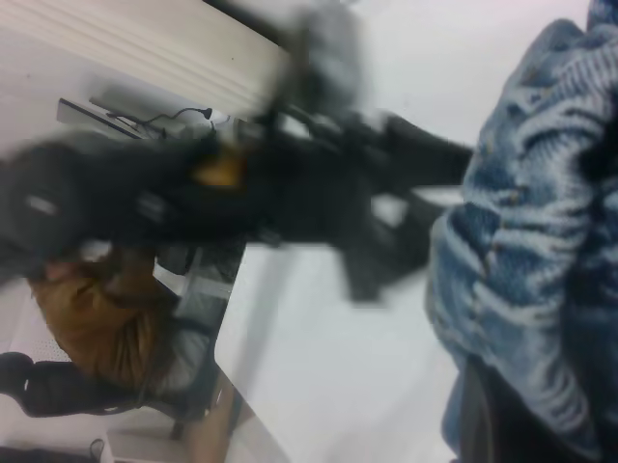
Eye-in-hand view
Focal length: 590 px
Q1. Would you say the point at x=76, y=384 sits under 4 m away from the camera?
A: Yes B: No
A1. A: Yes

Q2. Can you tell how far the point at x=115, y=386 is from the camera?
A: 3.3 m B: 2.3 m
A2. B: 2.3 m

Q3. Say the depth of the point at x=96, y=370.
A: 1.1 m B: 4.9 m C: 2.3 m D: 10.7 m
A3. C: 2.3 m

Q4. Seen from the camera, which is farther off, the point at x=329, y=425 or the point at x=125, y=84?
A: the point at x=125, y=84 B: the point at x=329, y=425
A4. A: the point at x=125, y=84

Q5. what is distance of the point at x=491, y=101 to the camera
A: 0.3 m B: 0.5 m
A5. B: 0.5 m

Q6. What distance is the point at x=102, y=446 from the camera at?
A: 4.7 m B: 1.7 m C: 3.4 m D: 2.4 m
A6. C: 3.4 m

